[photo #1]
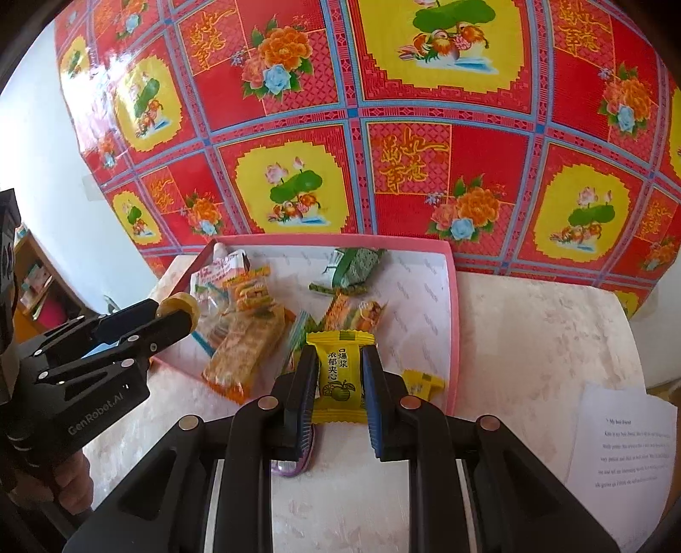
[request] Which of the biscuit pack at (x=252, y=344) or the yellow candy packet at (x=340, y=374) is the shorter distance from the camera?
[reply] The yellow candy packet
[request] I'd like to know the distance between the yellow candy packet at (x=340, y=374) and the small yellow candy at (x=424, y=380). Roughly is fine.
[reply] Approx. 89 mm
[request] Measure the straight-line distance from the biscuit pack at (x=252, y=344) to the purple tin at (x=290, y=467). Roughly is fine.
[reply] Approx. 96 mm
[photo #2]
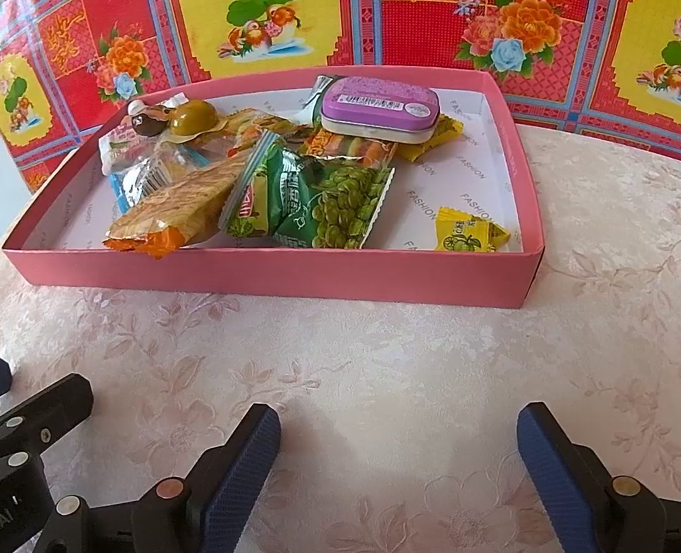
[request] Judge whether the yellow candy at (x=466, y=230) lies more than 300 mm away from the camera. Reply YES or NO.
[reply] NO
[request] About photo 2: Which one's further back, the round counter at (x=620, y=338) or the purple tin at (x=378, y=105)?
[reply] The purple tin
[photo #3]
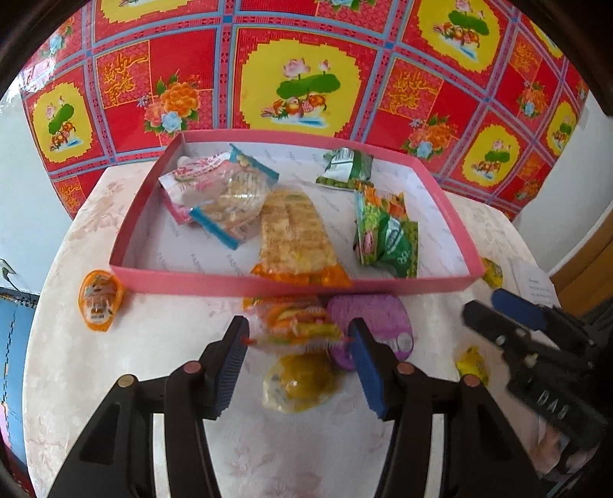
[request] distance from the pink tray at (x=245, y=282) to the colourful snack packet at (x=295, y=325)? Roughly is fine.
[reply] Approx. 35 mm
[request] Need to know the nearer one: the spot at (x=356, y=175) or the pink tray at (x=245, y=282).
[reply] The pink tray at (x=245, y=282)
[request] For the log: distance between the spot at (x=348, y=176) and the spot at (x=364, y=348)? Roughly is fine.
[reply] Approx. 167 mm
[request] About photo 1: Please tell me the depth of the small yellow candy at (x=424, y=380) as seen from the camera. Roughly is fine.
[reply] Approx. 172 mm
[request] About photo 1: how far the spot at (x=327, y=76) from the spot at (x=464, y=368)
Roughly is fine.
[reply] Approx. 249 mm
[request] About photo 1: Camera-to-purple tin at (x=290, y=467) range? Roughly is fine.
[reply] Approx. 138 mm
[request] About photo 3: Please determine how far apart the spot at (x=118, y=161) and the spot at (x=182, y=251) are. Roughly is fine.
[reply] Approx. 184 mm
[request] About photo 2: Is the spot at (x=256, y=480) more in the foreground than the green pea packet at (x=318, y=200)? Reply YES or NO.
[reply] YES
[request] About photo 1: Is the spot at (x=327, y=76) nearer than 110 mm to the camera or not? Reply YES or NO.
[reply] NO
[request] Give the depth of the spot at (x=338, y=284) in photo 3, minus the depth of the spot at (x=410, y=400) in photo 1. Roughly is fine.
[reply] 44 mm
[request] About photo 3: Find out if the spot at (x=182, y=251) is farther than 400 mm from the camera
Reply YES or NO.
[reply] NO
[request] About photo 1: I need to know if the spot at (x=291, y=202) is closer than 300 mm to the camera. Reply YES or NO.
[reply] YES
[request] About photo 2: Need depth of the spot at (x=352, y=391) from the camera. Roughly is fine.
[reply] Approx. 126 mm
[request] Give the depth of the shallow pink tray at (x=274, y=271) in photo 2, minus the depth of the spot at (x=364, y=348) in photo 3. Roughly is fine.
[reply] 49 mm
